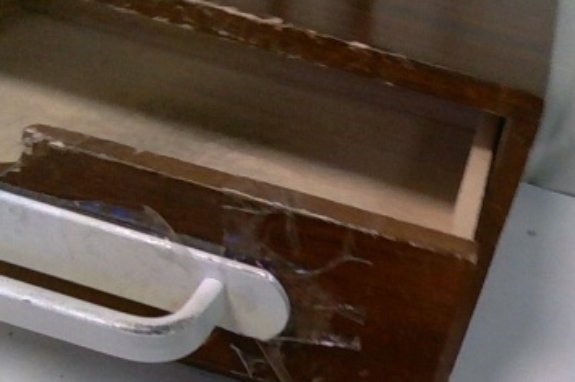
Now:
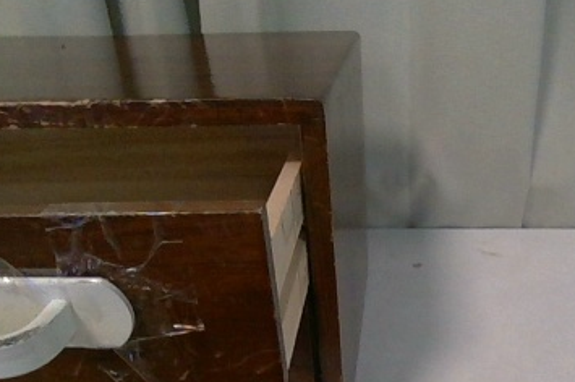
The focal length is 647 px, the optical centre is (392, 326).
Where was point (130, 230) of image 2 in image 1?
[318, 235]
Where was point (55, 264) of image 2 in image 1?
[221, 242]
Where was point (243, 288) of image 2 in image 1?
[420, 326]
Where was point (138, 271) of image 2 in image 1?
[310, 275]
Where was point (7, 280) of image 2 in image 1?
[164, 244]
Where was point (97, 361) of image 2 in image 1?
[232, 341]
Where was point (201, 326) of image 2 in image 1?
[357, 345]
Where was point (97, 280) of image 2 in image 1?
[263, 274]
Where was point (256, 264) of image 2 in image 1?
[445, 308]
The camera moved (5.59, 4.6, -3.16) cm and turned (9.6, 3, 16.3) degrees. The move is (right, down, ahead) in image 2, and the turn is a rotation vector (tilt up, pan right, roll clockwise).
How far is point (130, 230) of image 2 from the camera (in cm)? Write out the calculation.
Same point in image 1: (318, 235)
Lens distortion: small
Without the rotation = (318, 235) rotated by (-9.6, -3, -16.3) degrees = (277, 372)
Disparity in x = 277 − 130 = 147 px
Pixels from centre = 277 − 392 = -115 px
Depth = (focal length × move right − pixels from centre × move ahead) ÷ disparity = (647 × 5.59 − (-115) × (-3.16)) ÷ 147 = (3616.73 − 363.4) ÷ 147 = 3253.33 ÷ 147 = 22.1 cm
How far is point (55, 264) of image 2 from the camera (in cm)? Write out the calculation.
Same point in image 1: (221, 242)
Lens distortion: small
Without the rotation = (221, 242) rotated by (-9.6, -3, -16.3) degrees = (183, 406)
Disparity in y = 406 − 264 = 142 px
Pixels from centre = 406 − 326 = 80 px
Depth = (focal length × move down − pixels from centre × move ahead) ÷ disparity = (647 × 4.6 − 80 × (-3.16)) ÷ 142 = (2976.2 − (-252.8)) ÷ 142 = 3229 ÷ 142 = 22.7 cm
